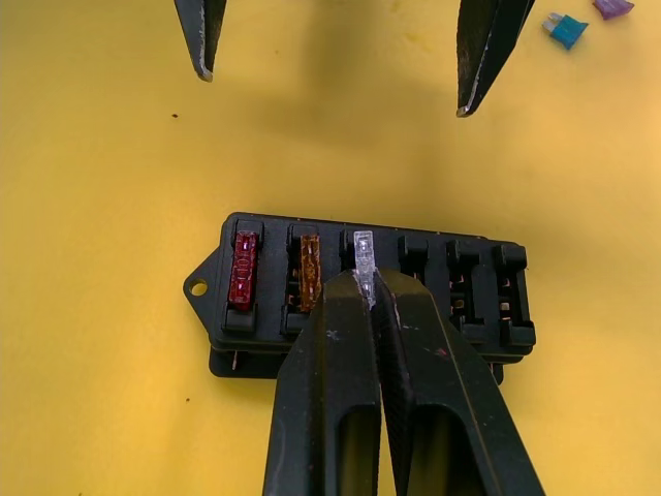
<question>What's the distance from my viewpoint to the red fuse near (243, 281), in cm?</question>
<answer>about 10.2 centimetres</answer>
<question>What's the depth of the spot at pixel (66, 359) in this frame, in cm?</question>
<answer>about 10.9 centimetres</answer>
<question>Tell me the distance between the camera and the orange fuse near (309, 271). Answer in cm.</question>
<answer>about 10.8 centimetres</answer>
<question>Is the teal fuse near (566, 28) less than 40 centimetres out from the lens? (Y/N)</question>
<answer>Y</answer>
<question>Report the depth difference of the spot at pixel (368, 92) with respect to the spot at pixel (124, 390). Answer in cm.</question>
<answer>about 4.8 centimetres</answer>
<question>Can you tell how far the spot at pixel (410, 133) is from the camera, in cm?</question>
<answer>about 15.4 centimetres</answer>
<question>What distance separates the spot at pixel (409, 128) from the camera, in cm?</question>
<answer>about 15.5 centimetres</answer>
